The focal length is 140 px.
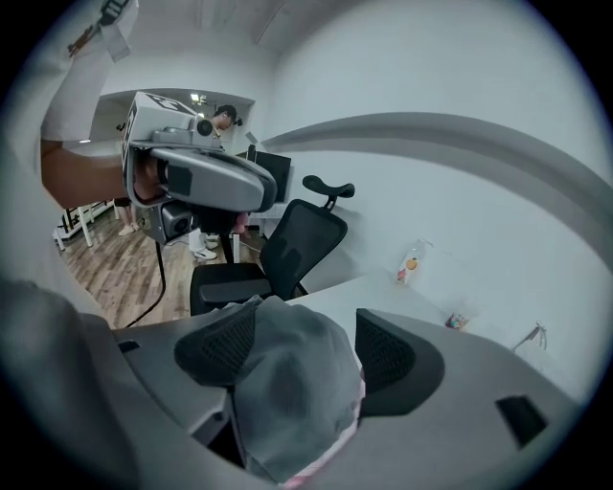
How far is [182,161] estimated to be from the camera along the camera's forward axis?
0.07 meters

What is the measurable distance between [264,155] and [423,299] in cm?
153.8

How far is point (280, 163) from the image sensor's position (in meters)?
1.29

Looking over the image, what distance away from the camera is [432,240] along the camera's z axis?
1.648 ft

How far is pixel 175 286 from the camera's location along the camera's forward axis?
3.755 ft

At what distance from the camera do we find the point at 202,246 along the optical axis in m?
1.64

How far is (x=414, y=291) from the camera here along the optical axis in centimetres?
56.7

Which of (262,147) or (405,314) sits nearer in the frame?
(405,314)

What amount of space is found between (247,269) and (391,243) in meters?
0.91

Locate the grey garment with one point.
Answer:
[287, 392]

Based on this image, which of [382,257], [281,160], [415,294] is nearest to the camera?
[415,294]

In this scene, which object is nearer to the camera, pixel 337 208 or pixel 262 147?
pixel 337 208

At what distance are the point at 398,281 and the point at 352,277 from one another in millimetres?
334

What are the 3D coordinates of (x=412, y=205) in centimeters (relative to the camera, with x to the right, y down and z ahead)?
(50.0, -17.0, 56.4)

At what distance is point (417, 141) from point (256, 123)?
6.957ft

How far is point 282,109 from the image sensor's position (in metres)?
1.24

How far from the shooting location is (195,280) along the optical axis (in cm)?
74.6

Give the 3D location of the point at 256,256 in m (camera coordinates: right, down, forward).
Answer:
(-0.642, 0.201, 1.896)
